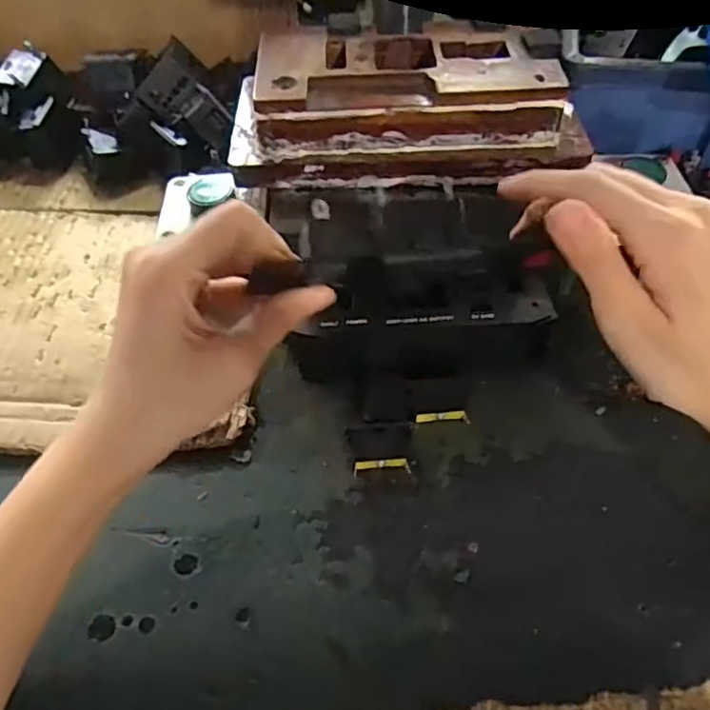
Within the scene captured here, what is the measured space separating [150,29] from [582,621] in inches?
20.12

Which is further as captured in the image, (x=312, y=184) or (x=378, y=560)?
(x=312, y=184)

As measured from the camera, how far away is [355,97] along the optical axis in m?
0.349

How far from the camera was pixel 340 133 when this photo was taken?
0.356 meters

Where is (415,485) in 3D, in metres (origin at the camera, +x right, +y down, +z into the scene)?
(0.032, 0.070, 0.325)

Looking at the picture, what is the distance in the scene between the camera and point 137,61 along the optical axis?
46.8 cm

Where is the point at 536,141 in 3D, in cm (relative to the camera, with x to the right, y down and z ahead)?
(10.7, -12.6, 35.9)

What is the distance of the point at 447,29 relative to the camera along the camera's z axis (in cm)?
38.2

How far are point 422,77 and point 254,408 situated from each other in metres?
0.215

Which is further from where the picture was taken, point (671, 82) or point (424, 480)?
point (671, 82)

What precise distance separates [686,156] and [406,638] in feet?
1.233

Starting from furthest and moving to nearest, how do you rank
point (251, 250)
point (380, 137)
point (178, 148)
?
point (178, 148) > point (380, 137) > point (251, 250)

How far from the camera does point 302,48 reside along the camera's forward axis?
378 mm

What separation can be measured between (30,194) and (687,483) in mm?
490

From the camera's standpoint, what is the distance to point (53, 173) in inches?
19.37

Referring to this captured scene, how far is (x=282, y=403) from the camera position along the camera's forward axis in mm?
361

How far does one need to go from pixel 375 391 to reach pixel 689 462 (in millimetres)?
169

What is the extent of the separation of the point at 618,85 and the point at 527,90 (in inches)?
4.06

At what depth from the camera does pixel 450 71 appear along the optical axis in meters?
0.352

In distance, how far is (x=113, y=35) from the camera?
495mm

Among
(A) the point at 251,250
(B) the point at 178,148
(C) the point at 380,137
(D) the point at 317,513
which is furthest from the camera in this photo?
(B) the point at 178,148

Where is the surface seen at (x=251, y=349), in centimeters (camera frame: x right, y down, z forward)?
(-4.2, -0.2, 25.1)

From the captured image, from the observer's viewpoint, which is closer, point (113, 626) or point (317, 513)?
point (113, 626)
